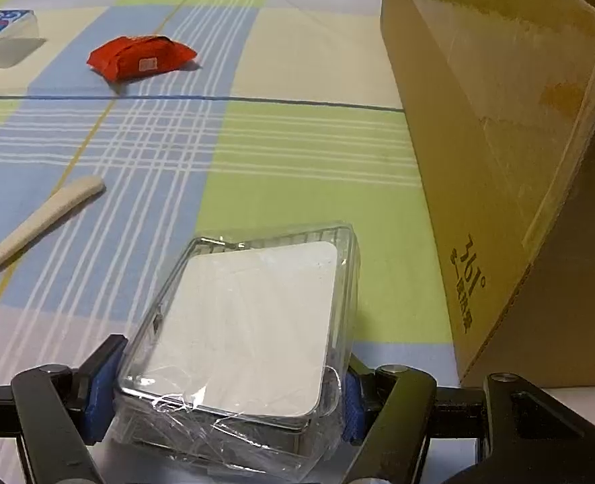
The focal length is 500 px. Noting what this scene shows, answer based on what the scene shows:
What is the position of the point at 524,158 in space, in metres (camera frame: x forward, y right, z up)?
(0.129, 0.064, 0.022)

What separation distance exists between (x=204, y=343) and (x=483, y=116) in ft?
0.382

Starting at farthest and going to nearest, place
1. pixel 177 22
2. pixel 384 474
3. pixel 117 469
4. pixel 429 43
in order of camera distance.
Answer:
pixel 177 22
pixel 429 43
pixel 117 469
pixel 384 474

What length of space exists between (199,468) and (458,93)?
163 millimetres

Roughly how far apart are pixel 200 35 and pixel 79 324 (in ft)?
0.894

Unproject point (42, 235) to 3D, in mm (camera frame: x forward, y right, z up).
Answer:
(204, -113, 2)

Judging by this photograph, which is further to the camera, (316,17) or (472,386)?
(316,17)

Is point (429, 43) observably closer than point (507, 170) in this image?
No

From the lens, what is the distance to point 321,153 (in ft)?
0.867

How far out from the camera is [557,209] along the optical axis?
0.111m

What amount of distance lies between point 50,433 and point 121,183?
0.603 feet

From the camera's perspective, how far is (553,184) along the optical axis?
11.2 centimetres

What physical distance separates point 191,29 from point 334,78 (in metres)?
0.135

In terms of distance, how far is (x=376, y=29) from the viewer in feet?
1.304

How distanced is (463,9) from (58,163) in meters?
0.210

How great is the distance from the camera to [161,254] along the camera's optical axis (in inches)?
7.99

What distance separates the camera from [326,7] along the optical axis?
425 mm

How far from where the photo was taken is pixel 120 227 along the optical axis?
21.2cm

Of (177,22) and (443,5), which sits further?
(177,22)

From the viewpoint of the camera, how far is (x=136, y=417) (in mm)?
112

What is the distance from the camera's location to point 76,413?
86mm

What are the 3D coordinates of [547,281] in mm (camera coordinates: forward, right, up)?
(126, 69, -11)

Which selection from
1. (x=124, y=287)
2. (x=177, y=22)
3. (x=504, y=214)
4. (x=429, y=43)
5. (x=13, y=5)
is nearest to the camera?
(x=504, y=214)
